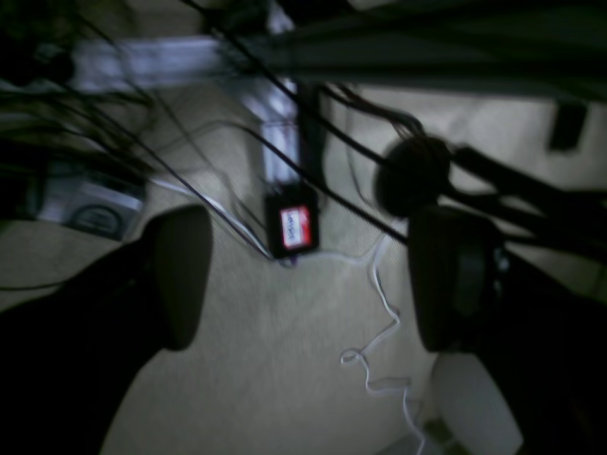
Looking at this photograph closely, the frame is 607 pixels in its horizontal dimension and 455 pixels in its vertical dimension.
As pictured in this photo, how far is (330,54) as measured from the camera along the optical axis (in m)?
0.340

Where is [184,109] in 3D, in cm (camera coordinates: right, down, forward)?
(-19.1, -19.2, 56.5)

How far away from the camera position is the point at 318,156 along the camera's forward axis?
2.275 feet

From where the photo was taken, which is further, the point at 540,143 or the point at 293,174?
the point at 540,143

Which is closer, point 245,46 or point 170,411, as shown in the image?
point 245,46

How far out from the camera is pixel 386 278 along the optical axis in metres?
0.899

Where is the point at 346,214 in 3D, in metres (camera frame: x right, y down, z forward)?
(0.100, -0.030, 0.787)

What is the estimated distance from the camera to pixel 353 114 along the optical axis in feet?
2.372

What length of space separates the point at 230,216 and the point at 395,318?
57.9 cm

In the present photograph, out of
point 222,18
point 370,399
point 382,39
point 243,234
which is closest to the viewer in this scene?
point 382,39

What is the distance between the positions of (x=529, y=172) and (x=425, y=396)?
81.8 centimetres

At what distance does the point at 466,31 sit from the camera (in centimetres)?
19.2

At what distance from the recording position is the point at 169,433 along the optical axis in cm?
86.9

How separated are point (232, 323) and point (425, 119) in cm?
65.4

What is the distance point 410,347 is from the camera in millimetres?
1048

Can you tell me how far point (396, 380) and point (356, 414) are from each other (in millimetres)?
170

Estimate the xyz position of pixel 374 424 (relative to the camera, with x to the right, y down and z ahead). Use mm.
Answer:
(241, 673, 1154)

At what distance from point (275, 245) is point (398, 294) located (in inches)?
18.20

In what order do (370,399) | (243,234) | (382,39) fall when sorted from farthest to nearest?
(370,399) > (243,234) > (382,39)

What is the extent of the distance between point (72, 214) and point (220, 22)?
0.364 metres

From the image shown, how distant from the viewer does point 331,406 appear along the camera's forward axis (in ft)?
3.413

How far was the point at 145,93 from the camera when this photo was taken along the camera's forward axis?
533mm
